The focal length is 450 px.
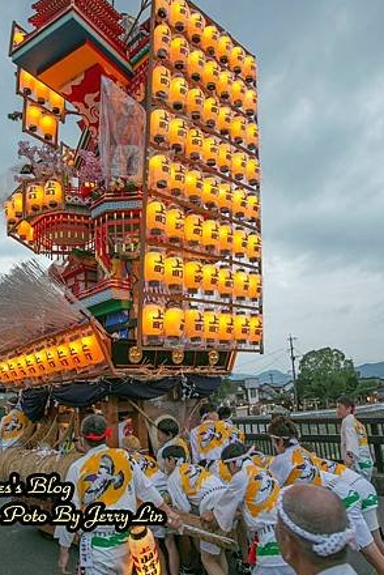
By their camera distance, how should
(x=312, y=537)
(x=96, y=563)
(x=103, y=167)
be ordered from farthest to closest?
1. (x=103, y=167)
2. (x=96, y=563)
3. (x=312, y=537)

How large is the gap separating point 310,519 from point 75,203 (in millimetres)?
11025

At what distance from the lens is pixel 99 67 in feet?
42.9

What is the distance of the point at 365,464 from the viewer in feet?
22.4

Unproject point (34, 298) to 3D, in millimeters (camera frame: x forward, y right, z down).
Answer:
(9675, -3422, 236)

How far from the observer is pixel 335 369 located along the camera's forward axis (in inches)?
1935

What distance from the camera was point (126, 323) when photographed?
1011 centimetres

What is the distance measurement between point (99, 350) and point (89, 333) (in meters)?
0.44

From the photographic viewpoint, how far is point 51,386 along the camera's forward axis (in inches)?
411

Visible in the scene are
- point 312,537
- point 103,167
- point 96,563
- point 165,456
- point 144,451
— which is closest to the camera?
point 312,537

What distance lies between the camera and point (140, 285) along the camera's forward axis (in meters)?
9.13

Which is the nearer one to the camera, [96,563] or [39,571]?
[96,563]

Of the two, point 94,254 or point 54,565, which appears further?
point 94,254

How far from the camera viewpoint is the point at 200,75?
11719 mm

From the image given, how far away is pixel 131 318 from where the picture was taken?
1010 centimetres

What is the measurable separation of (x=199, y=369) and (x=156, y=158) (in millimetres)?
4860

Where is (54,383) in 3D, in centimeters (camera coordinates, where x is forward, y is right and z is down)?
(1041, -320, 222)

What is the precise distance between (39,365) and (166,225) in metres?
4.46

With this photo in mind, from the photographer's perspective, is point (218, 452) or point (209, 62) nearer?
point (218, 452)

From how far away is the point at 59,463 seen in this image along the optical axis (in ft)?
25.5

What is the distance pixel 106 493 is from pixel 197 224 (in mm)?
7269

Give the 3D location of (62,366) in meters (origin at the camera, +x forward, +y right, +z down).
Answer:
(9.84, -2.86, 1.73)

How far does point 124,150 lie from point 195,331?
188 inches
